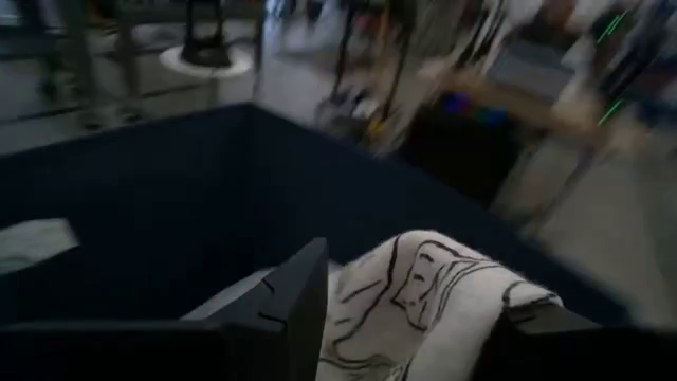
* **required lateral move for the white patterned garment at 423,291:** Right.
